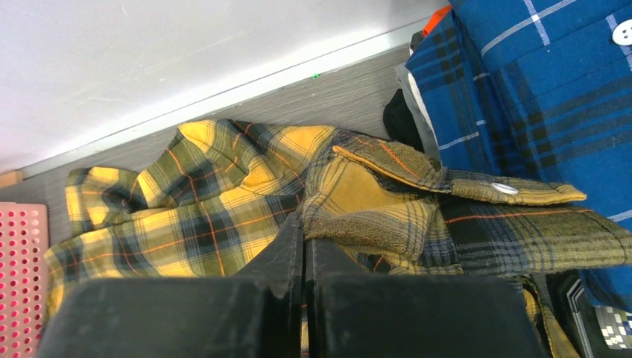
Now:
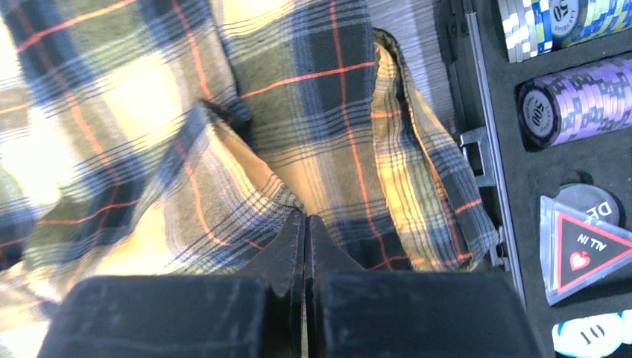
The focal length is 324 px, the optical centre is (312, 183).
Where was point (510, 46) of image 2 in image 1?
[611, 344]
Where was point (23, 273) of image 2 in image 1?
out of view
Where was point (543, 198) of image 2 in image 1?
out of view
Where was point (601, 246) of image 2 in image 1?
out of view
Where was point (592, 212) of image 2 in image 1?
out of view
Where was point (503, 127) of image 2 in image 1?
out of view
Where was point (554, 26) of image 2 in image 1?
out of view
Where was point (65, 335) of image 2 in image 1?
on the gripper
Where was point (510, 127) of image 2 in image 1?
out of view
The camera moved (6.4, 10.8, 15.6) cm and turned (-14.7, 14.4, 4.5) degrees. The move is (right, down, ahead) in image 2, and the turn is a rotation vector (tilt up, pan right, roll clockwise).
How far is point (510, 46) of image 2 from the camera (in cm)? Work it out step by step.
Same point in image 1: (611, 344)
Lens distortion: small
With the camera's turn undone = (611, 344) rotated by (14.7, -14.4, -4.5) degrees = (478, 218)
Shift in y = 218 − 46 = 172 px
Pixels from centre = 218 − 183 = 35 px
Depth = (focal length × move down − pixels from centre × move ahead) ÷ shift = (324 × 10.8 − 35 × 15.6) ÷ 172 = (3499.2 − 546) ÷ 172 = 2953.2 ÷ 172 = 17.2 cm
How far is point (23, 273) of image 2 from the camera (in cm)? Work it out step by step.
Same point in image 1: out of view, so can't triangulate
Depth by eye ≈ 24.9 cm
